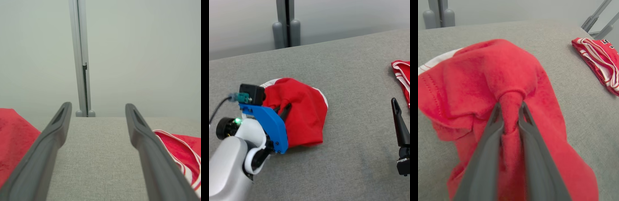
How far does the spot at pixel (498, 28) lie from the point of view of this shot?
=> around 324 millimeters
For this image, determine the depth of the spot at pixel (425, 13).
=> around 438 millimeters
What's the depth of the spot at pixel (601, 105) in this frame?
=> around 301 millimeters
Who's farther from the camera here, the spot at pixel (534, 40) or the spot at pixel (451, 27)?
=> the spot at pixel (534, 40)
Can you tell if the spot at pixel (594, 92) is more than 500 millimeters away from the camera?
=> no
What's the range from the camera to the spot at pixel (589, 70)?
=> around 349 millimeters
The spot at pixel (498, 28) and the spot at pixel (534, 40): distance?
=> around 93 millimeters
